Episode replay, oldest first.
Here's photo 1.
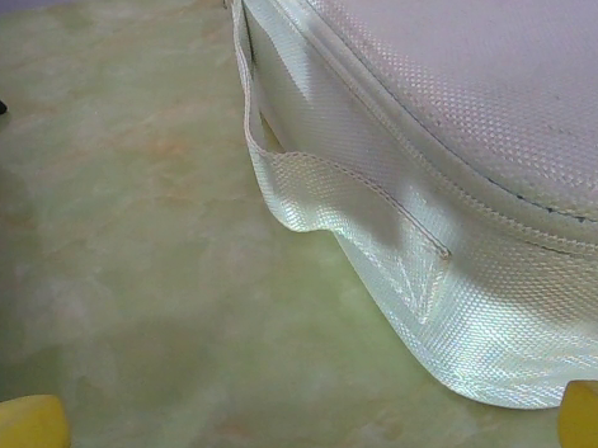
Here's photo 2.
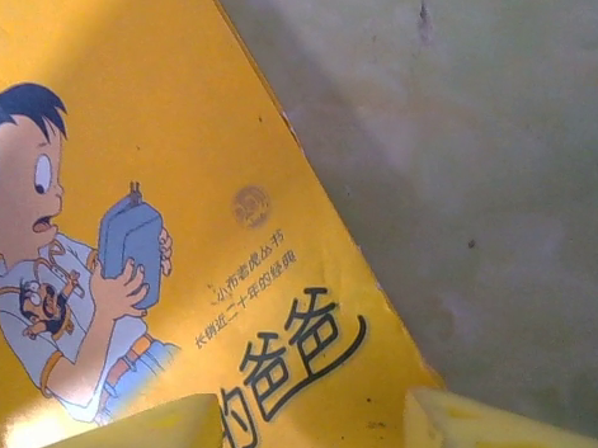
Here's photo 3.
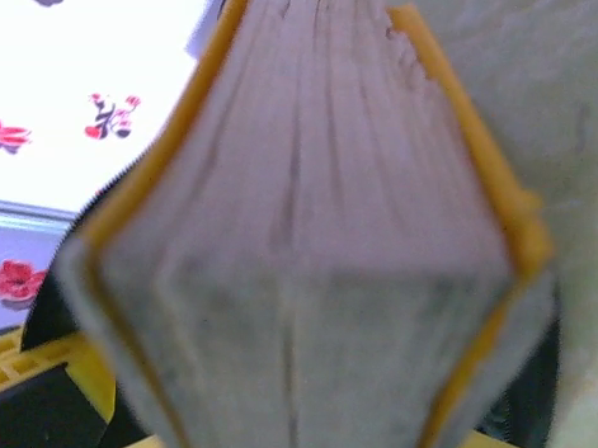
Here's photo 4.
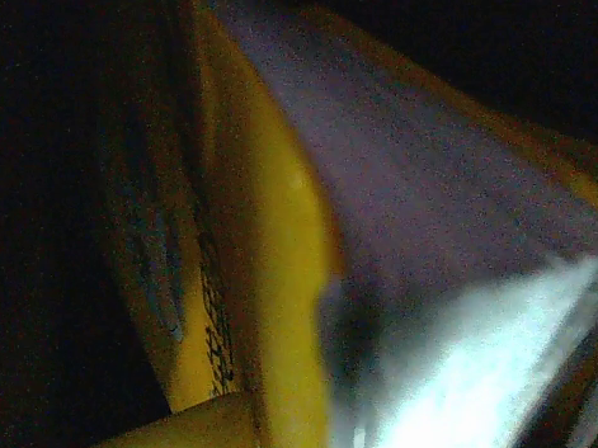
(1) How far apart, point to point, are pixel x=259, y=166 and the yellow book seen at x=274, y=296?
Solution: approx. 17 mm
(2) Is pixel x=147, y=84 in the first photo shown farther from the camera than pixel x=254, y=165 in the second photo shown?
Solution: yep
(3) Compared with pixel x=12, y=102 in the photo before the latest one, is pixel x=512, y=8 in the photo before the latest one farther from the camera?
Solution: nope
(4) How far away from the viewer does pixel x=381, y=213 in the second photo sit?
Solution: approx. 114 mm
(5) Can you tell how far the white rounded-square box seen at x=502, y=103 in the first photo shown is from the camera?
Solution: approx. 110 mm
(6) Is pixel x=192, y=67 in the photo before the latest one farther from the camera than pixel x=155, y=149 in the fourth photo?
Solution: yep
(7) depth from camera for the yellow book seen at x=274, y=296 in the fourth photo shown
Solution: approx. 64 mm
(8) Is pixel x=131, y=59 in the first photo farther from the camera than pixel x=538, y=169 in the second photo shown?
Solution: yep
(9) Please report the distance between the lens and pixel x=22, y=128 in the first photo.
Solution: approx. 266 mm
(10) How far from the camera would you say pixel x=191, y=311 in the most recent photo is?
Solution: approx. 120 mm
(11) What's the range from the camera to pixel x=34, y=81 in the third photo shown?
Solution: approx. 615 mm
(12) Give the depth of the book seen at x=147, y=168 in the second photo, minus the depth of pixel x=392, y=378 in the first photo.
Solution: -41 mm
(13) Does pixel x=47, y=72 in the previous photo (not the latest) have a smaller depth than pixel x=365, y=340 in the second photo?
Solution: nope
